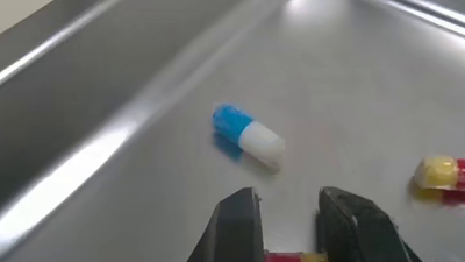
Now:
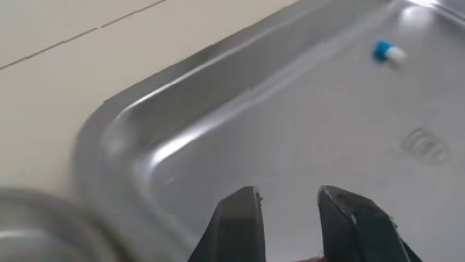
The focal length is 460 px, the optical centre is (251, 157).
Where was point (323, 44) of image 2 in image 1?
[80, 143]
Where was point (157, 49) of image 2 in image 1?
out of view
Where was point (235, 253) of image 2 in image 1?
on the gripper
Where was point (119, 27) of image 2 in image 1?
out of view
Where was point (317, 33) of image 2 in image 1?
[51, 122]
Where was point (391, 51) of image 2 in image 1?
[251, 128]
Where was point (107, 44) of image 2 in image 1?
out of view
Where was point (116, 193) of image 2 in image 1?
out of view
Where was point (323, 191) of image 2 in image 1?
on the gripper
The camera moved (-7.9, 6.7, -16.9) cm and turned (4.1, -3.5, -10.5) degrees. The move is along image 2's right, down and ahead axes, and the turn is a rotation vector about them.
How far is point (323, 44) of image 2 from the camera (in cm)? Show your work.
Same point in image 1: (80, 143)
Lens distortion: small
Without the rotation = (80, 143) rotated by (-4.1, 3.5, 10.5) degrees = (114, 148)
Parallax in x = 114 - 323 = -209 px
Pixels from centre = 114 - 251 = -137 px
Depth = (focal length * move right - pixels from centre * move ahead) / parallax = (460 * (-7.9) - (-137) * (-16.9)) / (-209) = (-3634 - 2315.3) / (-209) = -5949.3 / (-209) = 28.5 cm
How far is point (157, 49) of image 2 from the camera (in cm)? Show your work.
Same point in image 1: out of view, so can't triangulate
Depth by eye: about 25.5 cm
